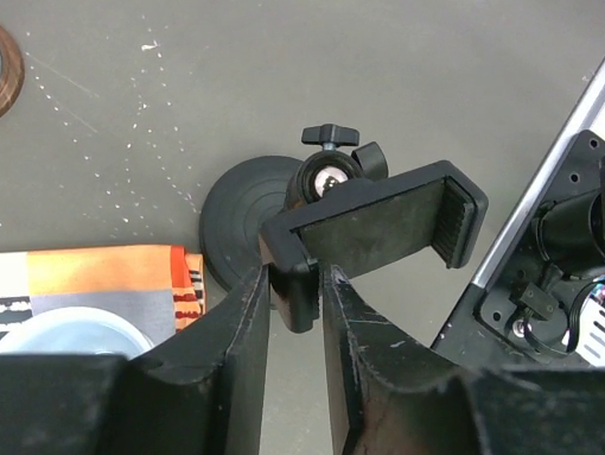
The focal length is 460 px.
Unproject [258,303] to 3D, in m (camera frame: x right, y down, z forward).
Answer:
(-0.010, 0.018, 0.109)

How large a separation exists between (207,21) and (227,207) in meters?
0.157

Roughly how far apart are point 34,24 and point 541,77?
425 millimetres

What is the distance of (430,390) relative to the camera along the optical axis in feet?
0.130

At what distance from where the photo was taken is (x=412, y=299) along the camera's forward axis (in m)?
0.357

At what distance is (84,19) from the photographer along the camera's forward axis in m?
0.346

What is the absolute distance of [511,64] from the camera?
0.414 meters

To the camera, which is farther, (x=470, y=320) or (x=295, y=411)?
(x=470, y=320)

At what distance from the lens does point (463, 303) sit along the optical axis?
36.3 centimetres

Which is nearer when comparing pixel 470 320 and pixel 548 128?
pixel 470 320

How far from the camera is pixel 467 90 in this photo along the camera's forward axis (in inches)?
15.75

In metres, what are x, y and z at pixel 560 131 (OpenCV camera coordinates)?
(0.228, -0.085, 0.410)

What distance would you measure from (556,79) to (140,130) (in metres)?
0.366

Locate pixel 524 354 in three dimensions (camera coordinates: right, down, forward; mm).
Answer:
(173, 98, 363)

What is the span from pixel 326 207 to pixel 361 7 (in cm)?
31.2

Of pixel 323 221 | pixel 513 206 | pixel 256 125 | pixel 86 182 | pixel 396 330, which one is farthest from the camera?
pixel 513 206

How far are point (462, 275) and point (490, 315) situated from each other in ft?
0.120

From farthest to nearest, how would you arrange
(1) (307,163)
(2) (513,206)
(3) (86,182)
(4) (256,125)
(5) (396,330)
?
(2) (513,206) > (4) (256,125) > (3) (86,182) > (1) (307,163) > (5) (396,330)

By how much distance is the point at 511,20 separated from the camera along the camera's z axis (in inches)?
16.62

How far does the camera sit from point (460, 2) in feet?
1.362

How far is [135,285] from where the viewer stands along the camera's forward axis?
307 mm

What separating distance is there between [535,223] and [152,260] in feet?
0.962

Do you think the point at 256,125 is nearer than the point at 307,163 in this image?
No
